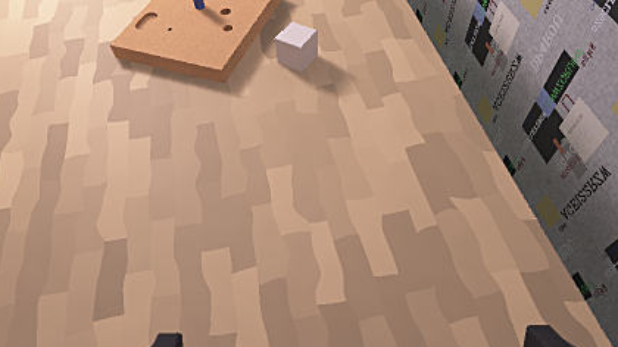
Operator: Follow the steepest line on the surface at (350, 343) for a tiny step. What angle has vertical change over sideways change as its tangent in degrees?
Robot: approximately 0 degrees
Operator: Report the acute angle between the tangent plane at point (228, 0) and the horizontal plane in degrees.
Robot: approximately 0 degrees
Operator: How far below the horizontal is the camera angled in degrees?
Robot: approximately 54 degrees
